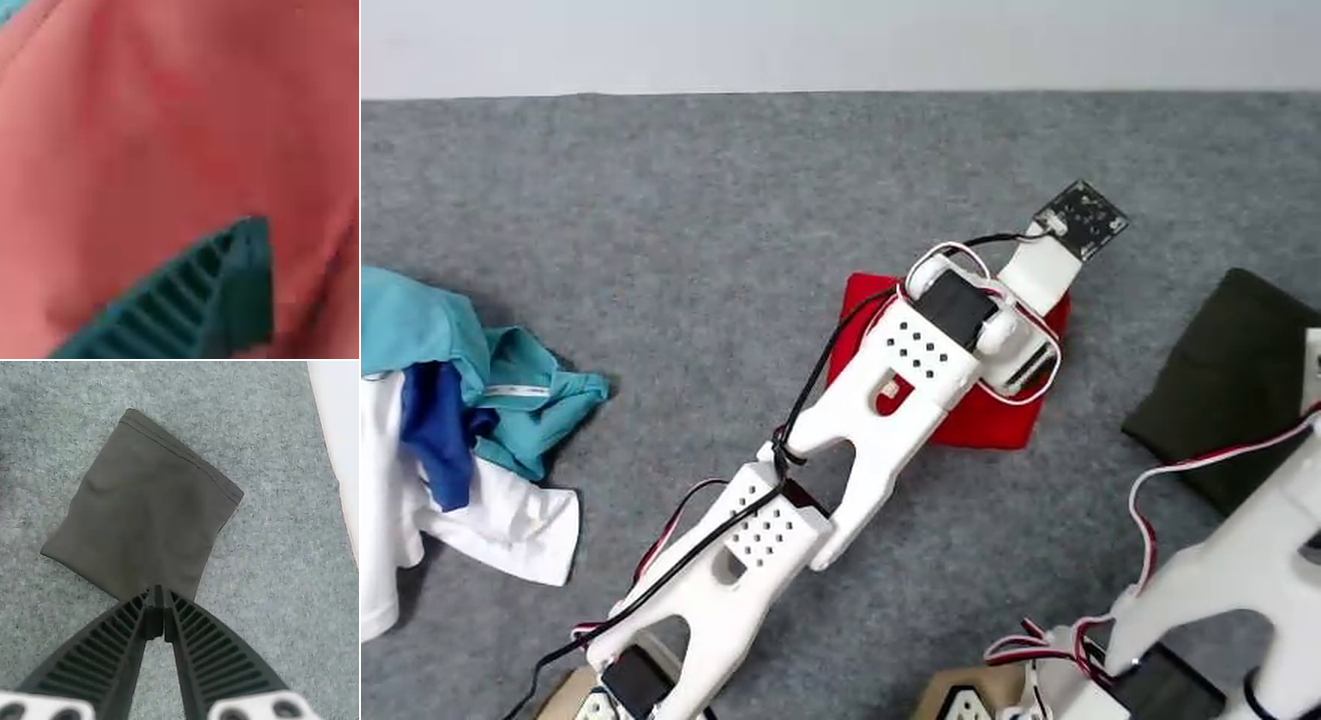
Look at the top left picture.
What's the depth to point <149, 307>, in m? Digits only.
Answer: 0.11
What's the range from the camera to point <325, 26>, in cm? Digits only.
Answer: 17
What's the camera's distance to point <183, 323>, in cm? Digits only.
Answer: 11
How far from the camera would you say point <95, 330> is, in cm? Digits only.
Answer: 11
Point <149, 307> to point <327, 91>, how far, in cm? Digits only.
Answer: 7
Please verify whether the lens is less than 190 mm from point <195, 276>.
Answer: Yes
